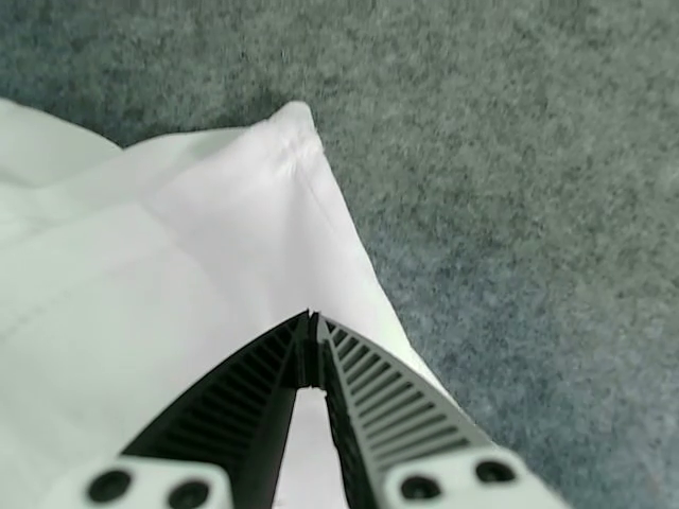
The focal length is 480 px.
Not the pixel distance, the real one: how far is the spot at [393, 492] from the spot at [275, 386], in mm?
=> approximately 40 millimetres
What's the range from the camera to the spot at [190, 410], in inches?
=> approximately 3.6 inches
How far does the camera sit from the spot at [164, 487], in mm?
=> approximately 68 millimetres
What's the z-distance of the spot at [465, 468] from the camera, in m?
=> approximately 0.073 metres
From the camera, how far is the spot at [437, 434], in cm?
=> approximately 8.5 centimetres
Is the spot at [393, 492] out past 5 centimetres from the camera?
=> yes
